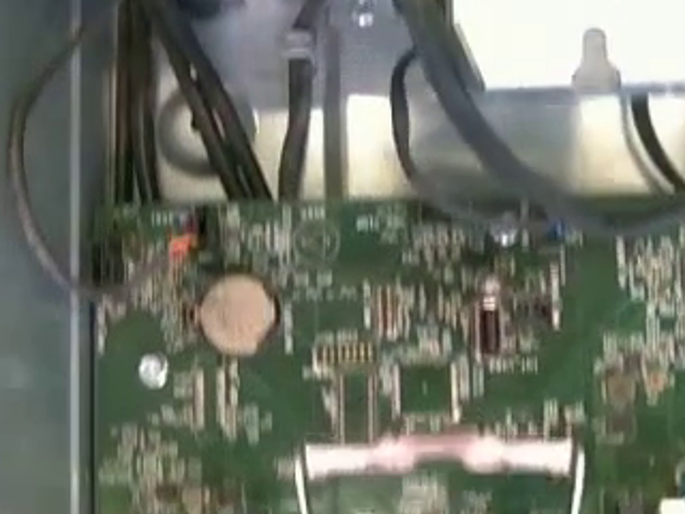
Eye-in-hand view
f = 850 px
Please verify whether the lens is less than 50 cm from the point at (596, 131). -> Yes.
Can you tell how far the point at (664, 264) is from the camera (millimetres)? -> 220 mm.
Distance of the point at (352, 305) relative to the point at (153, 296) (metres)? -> 0.053 m.
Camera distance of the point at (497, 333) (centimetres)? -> 21.1 cm.
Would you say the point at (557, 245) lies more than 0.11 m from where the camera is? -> Yes.
